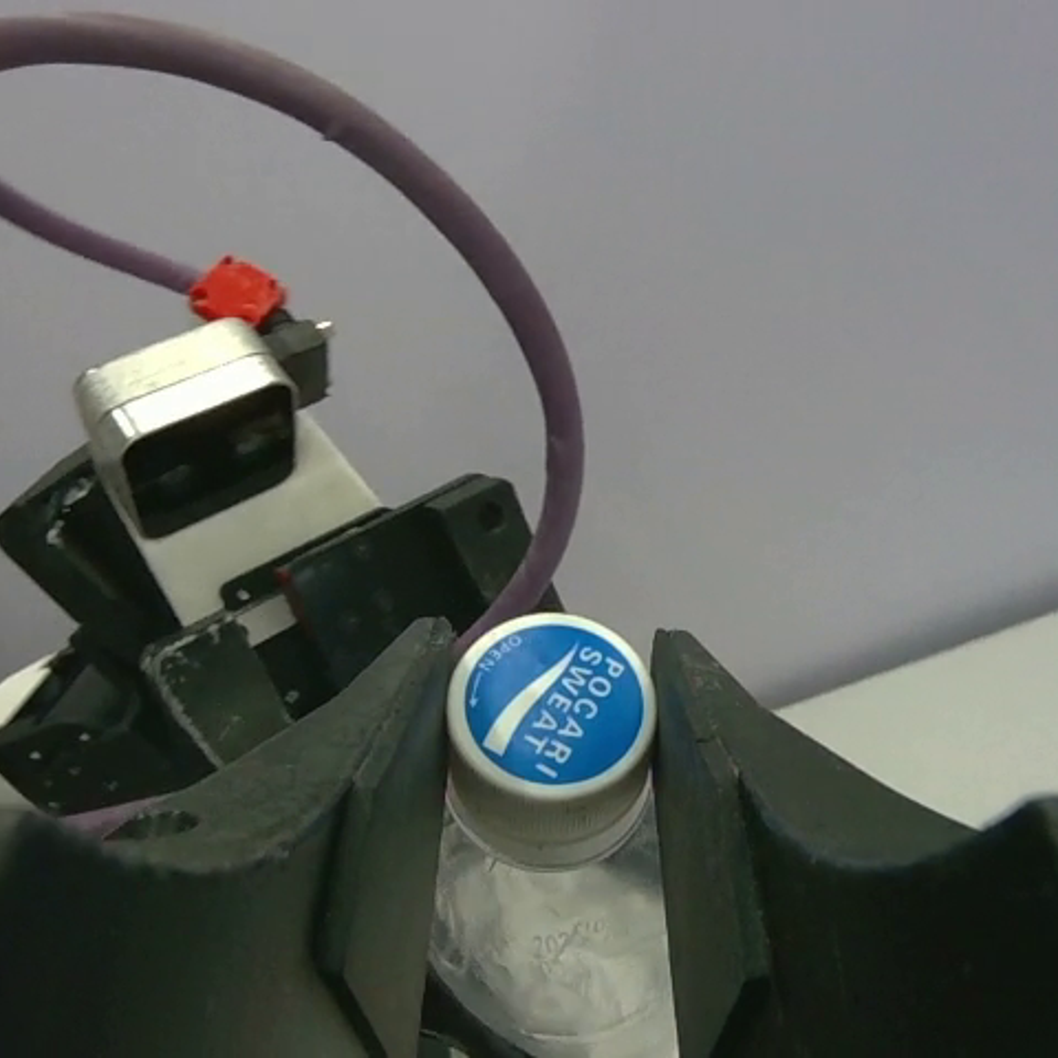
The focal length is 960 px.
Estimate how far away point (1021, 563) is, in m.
0.807
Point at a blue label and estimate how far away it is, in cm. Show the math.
Location: (554, 704)
Edge pixels: (479, 743), (631, 667)
Size in the image = √((631 - 479)² + (743 - 667)²) = 170 px
Actual size ≈ 2.3 cm
Distance from the camera = focal length · actual size / size in the image = 960 · 2.3 / 170 = 13.0 cm
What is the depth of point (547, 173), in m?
0.576
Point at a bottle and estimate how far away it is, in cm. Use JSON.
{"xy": [547, 948], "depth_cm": 18.3}
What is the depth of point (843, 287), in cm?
65.4
